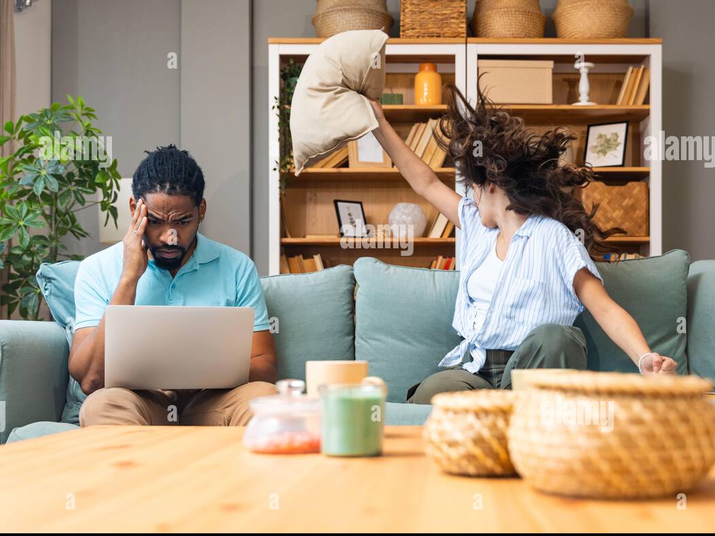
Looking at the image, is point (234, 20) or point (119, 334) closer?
point (119, 334)

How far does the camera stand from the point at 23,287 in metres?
3.37

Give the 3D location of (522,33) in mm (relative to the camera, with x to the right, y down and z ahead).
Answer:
(855, -1215, 4002)

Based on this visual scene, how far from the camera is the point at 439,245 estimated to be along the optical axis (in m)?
4.17

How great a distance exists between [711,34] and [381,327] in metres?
3.08

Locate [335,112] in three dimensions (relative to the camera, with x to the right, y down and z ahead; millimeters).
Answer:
(-59, -425, 2130)

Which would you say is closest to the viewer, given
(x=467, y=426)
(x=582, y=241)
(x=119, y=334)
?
(x=467, y=426)

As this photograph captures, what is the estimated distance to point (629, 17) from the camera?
403 centimetres

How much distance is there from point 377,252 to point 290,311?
199cm

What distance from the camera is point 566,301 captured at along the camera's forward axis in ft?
6.79

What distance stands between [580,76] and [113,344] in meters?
3.23

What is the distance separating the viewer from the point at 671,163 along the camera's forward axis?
423 centimetres

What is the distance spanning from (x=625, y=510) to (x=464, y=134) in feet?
5.70

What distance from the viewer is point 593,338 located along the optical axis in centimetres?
224

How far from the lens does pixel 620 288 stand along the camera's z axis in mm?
2284

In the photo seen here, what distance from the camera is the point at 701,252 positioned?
13.8 feet

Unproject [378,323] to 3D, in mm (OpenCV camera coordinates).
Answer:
(63, 167, 2306)

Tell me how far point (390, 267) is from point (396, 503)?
1.77 meters

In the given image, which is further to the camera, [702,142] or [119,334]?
[702,142]

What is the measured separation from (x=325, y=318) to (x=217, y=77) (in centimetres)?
243

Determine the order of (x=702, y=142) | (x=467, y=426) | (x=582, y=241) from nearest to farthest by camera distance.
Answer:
(x=467, y=426), (x=582, y=241), (x=702, y=142)

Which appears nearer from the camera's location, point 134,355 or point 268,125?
point 134,355

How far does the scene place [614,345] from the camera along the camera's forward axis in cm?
222
